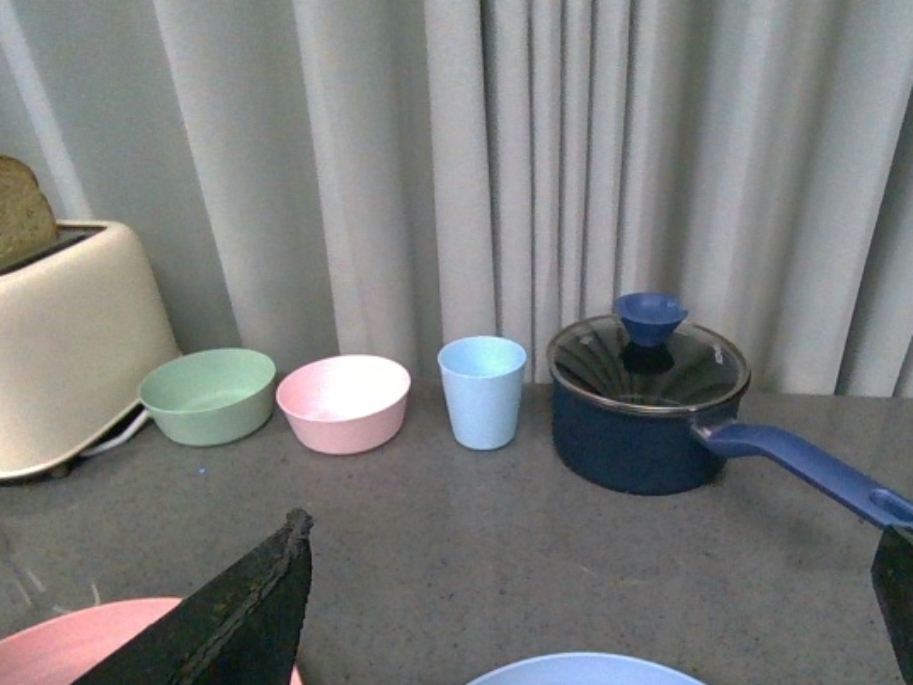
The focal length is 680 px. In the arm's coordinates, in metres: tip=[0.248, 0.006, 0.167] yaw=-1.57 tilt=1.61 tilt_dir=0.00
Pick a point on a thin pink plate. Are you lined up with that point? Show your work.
Thin pink plate: at (33, 663)
Where the gripper would land if lowered vertically: below the image
Error right in the image ≈ -0.294 m
Error up in the image ≈ 0.182 m
Image right, in the arm's axes = (cos(yaw), sin(yaw)) = (cos(-1.57), sin(-1.57)) = (0.001, -1.000)
Image up, in the arm's axes = (-sin(yaw), cos(yaw)) = (1.000, 0.001)
Move = error right × image right + error up × image up = -0.294 × (0.001, -1.000) + 0.182 × (1.000, 0.001) = (0.182, 0.294) m
New position = tip + move = (0.248, 0.006) + (0.182, 0.294) = (0.430, 0.300) m
Distance to move = √(0.182² + 0.294²) = 0.346 m
Lined up (within 0.02 m)? 0.346 ≥ 0.02, so no
